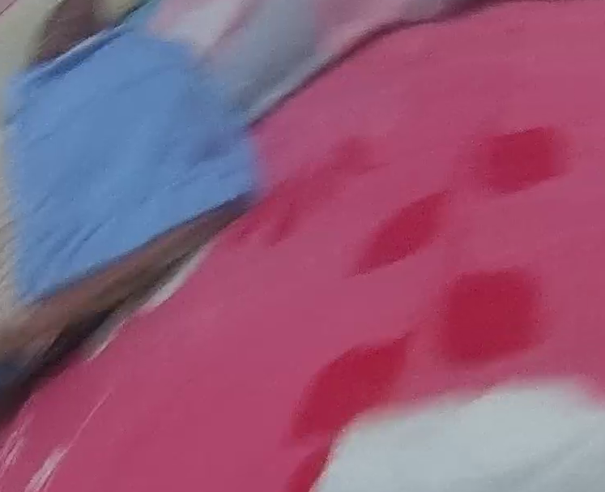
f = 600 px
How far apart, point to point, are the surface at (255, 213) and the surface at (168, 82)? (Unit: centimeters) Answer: 19.6
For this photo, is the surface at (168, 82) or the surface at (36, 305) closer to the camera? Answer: surface at (36, 305)
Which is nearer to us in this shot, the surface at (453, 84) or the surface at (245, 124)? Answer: surface at (453, 84)
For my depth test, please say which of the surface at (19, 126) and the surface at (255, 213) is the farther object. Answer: surface at (19, 126)
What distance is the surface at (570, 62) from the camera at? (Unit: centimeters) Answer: 28.3
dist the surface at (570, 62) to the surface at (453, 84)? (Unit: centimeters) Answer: 8.6
